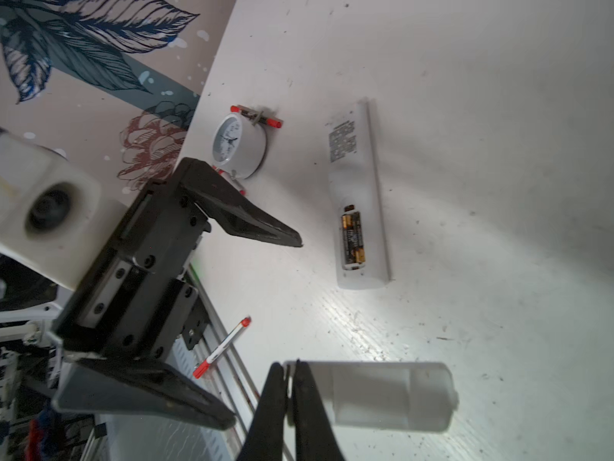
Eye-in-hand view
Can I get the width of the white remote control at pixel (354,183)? 4.5 cm
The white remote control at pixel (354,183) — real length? 17.6 cm
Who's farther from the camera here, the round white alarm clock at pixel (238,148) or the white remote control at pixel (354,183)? the round white alarm clock
